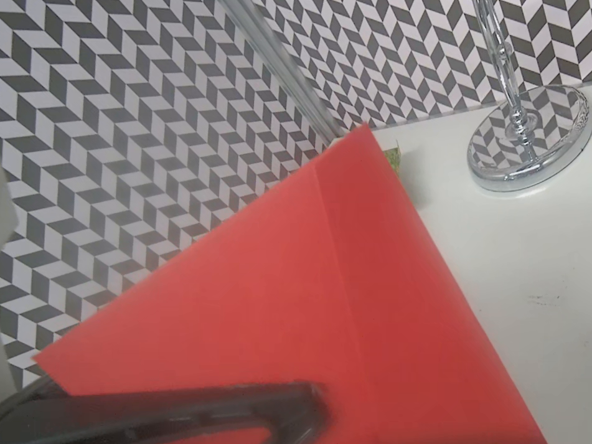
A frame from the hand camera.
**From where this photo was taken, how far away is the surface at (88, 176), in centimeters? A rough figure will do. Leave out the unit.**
64

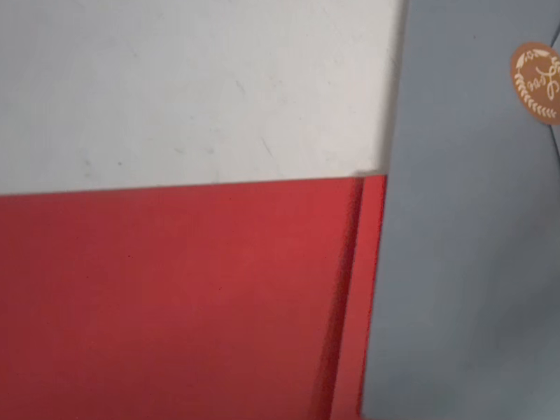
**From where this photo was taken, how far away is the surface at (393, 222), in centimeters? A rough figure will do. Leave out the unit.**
13

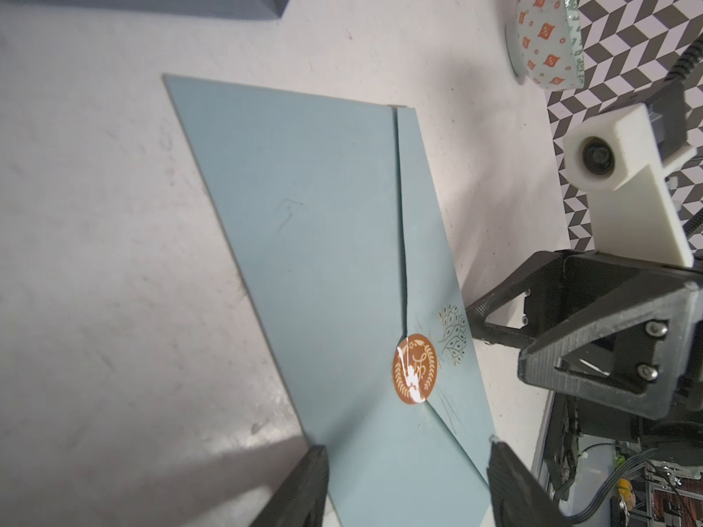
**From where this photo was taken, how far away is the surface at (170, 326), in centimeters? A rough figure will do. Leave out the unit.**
8

